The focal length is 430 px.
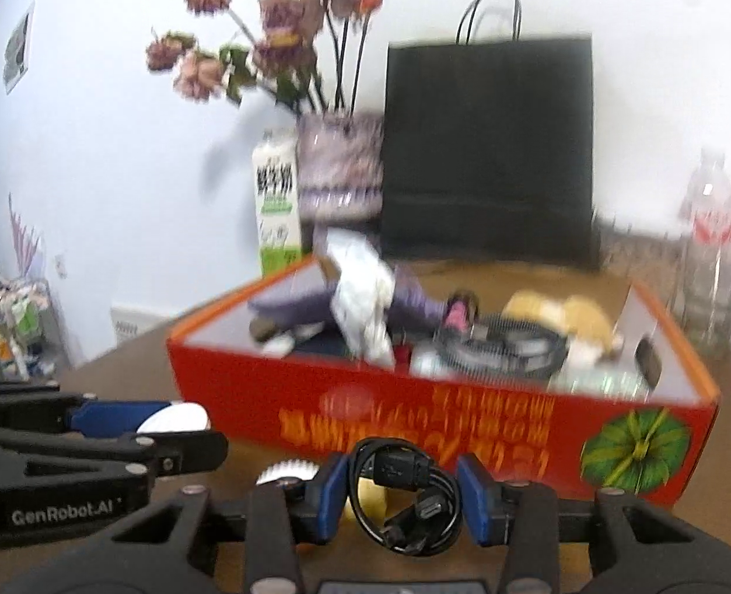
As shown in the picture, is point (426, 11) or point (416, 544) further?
point (426, 11)

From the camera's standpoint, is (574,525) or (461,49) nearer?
(574,525)

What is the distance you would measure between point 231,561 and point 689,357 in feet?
0.91

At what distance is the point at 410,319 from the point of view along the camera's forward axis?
0.31 m

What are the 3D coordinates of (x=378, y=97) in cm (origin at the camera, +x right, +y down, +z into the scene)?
(1.4, -31.3, 62.7)

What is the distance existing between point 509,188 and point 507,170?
0.84 inches

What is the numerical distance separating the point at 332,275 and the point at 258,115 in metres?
0.46

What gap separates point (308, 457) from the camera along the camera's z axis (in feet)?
0.85

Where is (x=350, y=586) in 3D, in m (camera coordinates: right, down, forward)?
(-0.003, 0.040, 0.051)

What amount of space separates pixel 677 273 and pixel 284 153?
0.55 meters

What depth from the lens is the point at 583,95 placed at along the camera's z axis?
389 mm

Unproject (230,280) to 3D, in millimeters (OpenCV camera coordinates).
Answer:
(-288, -41, 897)

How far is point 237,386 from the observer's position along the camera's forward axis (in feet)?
0.85

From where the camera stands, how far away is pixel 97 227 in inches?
44.74

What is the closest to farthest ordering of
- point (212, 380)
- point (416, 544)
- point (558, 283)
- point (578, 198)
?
1. point (416, 544)
2. point (212, 380)
3. point (558, 283)
4. point (578, 198)

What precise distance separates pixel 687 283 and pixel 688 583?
47.1cm

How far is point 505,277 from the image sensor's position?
1.331ft

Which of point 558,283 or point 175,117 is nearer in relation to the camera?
point 558,283

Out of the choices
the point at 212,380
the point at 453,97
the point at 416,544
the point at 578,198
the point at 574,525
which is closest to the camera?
the point at 574,525

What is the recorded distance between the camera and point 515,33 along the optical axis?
1.639 ft

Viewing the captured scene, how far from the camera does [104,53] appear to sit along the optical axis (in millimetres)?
937

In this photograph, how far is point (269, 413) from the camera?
0.26 metres

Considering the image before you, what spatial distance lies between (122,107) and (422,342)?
108.9 cm
